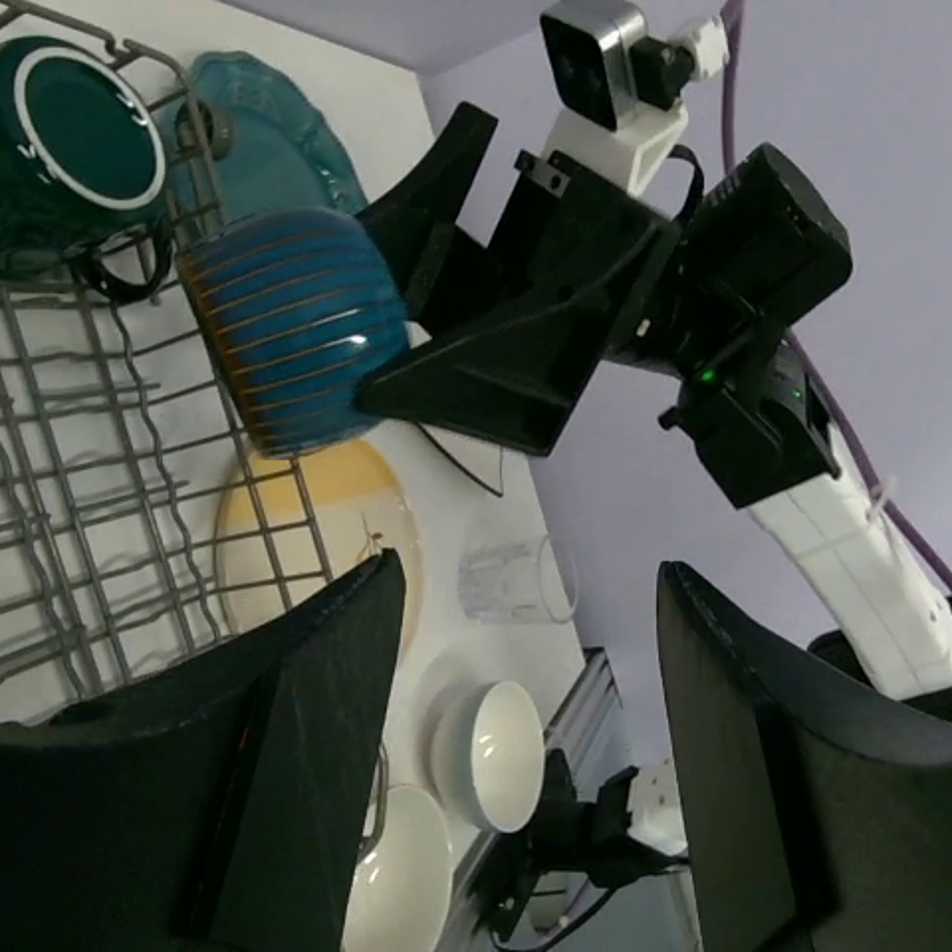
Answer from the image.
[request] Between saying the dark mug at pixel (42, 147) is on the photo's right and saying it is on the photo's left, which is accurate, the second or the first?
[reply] The second
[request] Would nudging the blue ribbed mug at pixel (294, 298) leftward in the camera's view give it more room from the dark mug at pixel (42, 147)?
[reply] No
